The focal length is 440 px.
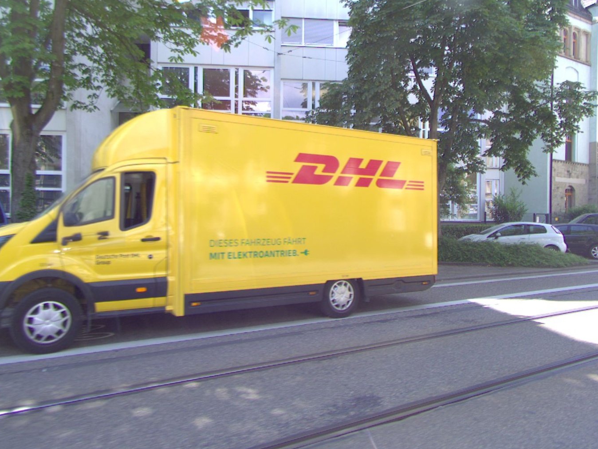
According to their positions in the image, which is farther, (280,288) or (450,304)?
(450,304)

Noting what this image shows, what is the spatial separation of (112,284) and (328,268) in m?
3.01

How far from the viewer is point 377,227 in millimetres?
7016

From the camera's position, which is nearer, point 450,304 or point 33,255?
point 33,255

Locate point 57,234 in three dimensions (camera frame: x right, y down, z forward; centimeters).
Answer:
(-270, 10, 481)

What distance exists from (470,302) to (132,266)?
5.80 m

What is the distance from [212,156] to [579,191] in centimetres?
3408

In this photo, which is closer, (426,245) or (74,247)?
(74,247)

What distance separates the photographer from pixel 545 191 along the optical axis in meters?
29.7

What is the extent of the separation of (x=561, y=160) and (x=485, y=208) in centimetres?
908

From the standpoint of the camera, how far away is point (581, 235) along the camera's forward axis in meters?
18.8

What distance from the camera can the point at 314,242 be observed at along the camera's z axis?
6.43 metres

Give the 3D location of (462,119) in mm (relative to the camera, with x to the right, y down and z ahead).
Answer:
(6384, -3949, 17167)

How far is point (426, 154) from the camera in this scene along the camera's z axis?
7.56 meters

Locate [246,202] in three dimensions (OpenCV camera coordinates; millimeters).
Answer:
(-710, -286, 5869)

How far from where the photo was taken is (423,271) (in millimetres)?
7554

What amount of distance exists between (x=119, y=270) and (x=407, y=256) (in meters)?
4.54

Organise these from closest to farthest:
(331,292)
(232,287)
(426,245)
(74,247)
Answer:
(74,247) < (232,287) < (331,292) < (426,245)

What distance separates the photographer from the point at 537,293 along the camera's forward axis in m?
8.95

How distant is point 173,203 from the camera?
5380mm

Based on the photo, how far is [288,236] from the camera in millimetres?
6209

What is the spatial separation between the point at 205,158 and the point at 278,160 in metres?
1.06

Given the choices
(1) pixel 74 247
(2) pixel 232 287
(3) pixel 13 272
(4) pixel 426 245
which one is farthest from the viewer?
(4) pixel 426 245
